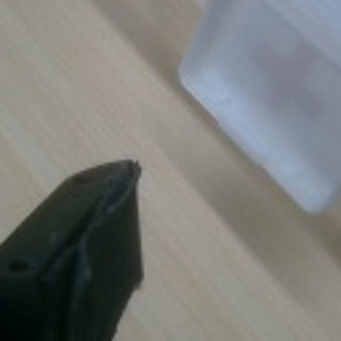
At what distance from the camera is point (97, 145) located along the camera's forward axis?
0.830 ft

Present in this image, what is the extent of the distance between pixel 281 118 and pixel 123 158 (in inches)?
3.76

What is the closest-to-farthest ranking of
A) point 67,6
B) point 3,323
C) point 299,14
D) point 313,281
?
point 3,323 → point 299,14 → point 313,281 → point 67,6

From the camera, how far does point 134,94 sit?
10.15 inches

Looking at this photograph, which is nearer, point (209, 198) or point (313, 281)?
point (313, 281)

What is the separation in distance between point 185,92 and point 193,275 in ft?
0.26

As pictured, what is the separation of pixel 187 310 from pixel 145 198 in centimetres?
4.8

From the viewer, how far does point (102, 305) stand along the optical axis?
0.09m

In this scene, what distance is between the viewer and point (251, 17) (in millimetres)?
164

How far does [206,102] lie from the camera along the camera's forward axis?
187mm

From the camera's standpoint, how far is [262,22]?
0.528 ft

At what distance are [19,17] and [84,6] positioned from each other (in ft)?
0.10

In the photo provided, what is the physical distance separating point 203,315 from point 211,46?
10.0 centimetres

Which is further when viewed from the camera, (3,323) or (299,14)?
(299,14)

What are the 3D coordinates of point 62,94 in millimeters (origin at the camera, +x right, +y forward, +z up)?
(-45, 265, 33)

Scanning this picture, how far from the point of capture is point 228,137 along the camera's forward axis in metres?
0.24

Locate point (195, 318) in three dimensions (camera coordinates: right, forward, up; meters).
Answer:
(0.010, 0.220, -0.055)

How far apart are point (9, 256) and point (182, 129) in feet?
0.58

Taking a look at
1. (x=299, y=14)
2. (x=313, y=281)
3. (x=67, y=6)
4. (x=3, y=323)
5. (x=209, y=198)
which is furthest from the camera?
(x=67, y=6)

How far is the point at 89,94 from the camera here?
26.2 centimetres

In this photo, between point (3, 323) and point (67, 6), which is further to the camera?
point (67, 6)

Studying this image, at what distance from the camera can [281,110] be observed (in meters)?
0.17

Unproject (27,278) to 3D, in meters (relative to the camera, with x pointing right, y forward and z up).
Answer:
(-0.016, 0.071, -0.012)
